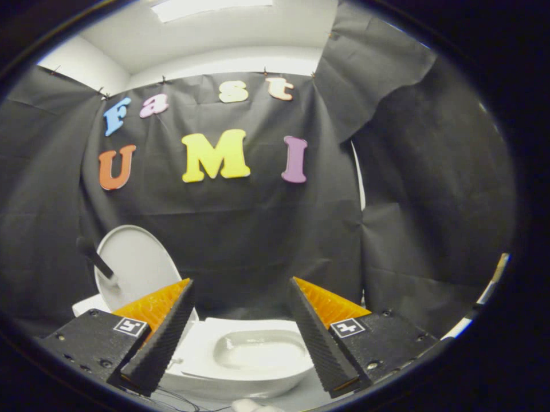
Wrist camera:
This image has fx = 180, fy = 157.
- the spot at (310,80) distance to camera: 108.9 cm
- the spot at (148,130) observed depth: 92.5 cm
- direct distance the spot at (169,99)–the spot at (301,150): 102.2 cm
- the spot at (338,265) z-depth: 103.8 cm
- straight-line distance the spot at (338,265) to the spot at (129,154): 158.1 cm
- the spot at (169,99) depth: 94.5 cm
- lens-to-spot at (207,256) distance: 99.2 cm
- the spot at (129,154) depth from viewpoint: 89.4 cm
